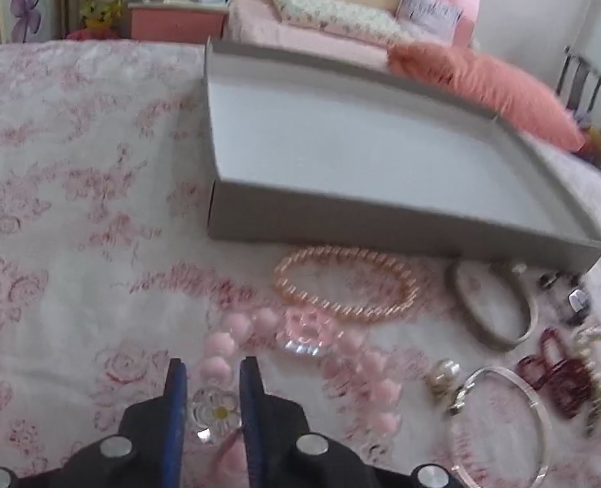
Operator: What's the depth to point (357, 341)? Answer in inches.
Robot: Close to 7 in.
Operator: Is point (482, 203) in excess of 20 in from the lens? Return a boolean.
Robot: false
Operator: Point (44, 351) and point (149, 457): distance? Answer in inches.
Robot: Approximately 3 in.
